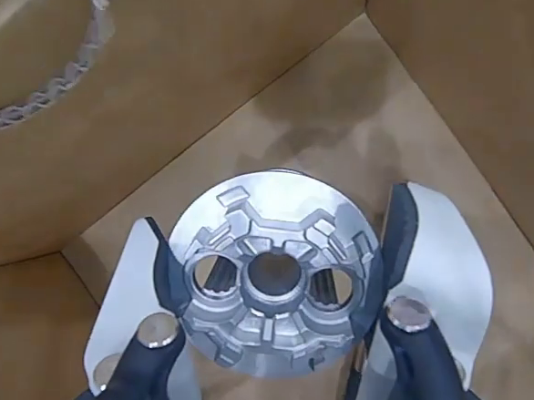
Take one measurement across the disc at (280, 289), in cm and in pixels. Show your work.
Real size: about 5.4 cm
Edges: (263, 171), (293, 375)
Size in pixels = sqrt((293 - 263)^2 + (375 - 171)^2) = 206 px
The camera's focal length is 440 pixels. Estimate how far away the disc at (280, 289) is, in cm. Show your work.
Depth = focal length * real size / size in pixels = 440 * 5.4 / 206 = 11.5 cm
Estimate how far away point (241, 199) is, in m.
0.116
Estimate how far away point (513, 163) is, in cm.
18.9
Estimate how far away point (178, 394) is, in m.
0.089
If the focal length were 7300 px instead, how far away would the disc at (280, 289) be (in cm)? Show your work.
Depth = focal length * real size / size in pixels = 7300 * 5.4 / 206 = 191.4 cm
